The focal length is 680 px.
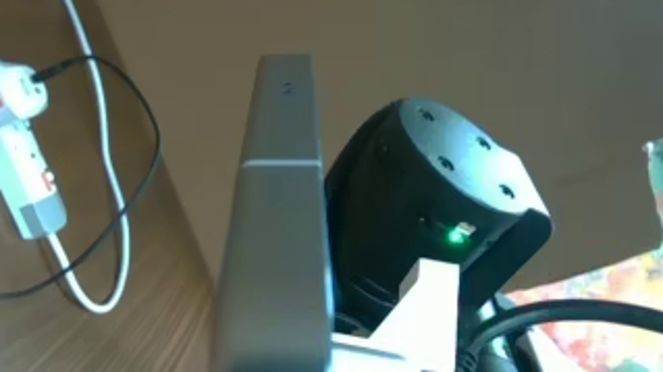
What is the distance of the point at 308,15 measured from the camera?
936 millimetres

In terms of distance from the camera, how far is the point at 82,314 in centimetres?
63.0

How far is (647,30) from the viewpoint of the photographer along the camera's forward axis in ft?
3.025

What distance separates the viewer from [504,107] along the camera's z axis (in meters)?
0.944

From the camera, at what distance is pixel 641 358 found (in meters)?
2.092

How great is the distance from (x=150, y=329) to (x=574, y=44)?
0.656 meters

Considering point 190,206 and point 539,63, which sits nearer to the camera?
point 539,63

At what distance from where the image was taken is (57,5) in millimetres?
812

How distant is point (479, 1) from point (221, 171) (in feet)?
1.382

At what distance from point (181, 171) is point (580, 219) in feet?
1.881

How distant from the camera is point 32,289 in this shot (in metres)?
0.567

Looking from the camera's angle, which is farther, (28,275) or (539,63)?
(539,63)

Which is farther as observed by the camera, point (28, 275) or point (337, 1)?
point (337, 1)

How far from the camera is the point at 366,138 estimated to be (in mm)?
236

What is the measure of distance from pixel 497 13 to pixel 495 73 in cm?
7.7

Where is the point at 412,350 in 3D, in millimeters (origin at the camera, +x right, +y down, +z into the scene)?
(18, 37, 149)

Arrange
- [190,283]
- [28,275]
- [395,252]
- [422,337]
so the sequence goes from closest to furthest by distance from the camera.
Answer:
1. [422,337]
2. [395,252]
3. [28,275]
4. [190,283]

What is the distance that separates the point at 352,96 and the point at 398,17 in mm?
119

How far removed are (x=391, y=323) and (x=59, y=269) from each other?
1.773 feet

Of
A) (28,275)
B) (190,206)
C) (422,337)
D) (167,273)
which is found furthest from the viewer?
(190,206)

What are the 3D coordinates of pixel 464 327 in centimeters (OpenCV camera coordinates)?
(5.1, 5.5, 25.9)

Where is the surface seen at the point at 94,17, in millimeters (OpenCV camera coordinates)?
(-320, -226, 909)

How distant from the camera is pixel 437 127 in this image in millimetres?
234
